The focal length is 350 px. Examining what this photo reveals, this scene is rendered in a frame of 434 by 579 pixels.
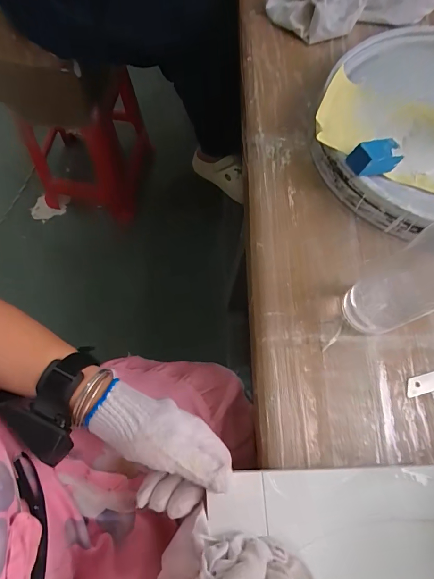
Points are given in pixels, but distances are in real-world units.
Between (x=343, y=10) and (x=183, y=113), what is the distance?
1.888ft

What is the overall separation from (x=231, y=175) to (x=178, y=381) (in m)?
0.72

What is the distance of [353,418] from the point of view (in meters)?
0.34

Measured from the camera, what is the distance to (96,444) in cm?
37.0

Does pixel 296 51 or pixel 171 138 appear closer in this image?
pixel 296 51

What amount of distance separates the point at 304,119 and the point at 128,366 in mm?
392

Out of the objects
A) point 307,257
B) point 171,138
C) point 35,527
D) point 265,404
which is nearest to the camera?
point 35,527

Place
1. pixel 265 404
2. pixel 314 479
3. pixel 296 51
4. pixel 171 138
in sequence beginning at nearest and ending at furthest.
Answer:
pixel 314 479 → pixel 265 404 → pixel 296 51 → pixel 171 138

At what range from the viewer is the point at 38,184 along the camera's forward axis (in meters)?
1.34

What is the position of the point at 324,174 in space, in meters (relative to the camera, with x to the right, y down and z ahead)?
(0.125, -0.136, 0.431)

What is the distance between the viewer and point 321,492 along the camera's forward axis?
0.30m

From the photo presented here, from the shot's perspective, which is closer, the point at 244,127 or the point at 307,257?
the point at 307,257

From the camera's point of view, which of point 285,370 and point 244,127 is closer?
point 285,370

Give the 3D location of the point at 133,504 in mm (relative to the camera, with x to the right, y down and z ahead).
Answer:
(-93, 237, 368)

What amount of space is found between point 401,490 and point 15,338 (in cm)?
37.5

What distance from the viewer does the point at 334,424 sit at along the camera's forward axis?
338 millimetres

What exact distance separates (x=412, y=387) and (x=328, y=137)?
0.902ft

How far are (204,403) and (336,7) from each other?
57.1 centimetres

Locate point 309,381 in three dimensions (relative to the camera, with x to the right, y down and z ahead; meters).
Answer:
(0.090, 0.092, 0.353)

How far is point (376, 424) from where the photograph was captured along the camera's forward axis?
1.108 feet

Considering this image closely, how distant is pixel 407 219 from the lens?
1.277ft

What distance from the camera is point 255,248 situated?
0.40m

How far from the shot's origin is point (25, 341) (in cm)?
32.3
